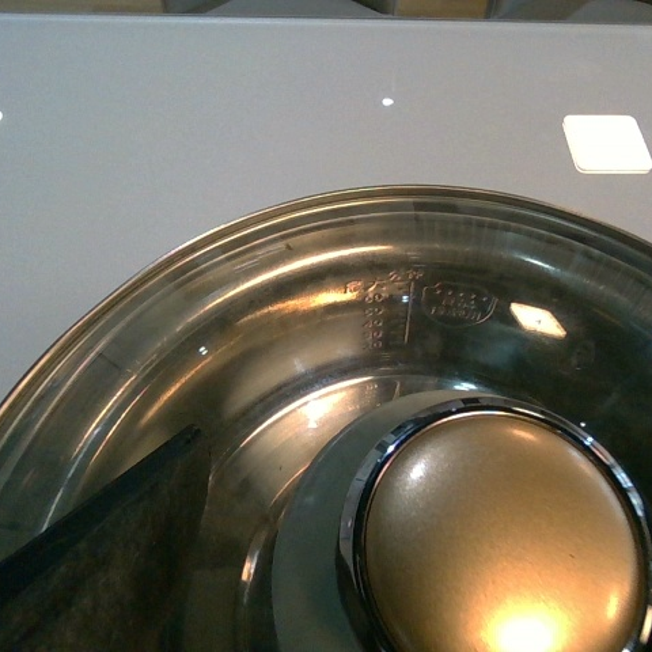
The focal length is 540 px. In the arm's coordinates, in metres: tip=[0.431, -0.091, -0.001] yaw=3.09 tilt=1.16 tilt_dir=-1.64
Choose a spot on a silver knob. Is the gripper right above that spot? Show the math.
Silver knob: pixel (504, 537)
Going straight down, the gripper lands at: (428, 448)
Offset right in the image ~ 0.007 m
Offset up in the image ~ -0.021 m
Image right, in the arm's axes = (cos(yaw), sin(yaw)) = (cos(3.09), sin(3.09)) = (-0.999, 0.052)
Image up, in the arm's axes = (-sin(yaw), cos(yaw)) = (-0.052, -0.999)
Move = offset right * image right + offset up * image up = 0.007 * (-0.999, 0.052) + (-0.021) * (-0.052, -0.999) = (-0.006, 0.021) m
New position = tip + move = (0.431, -0.091) + (-0.006, 0.021) = (0.425, -0.070) m
Distance to move = sqrt((-0.006)**2 + 0.021**2) = 0.022 m
Lined up (within 0.02 m)? 0.022 >= 0.02, so no
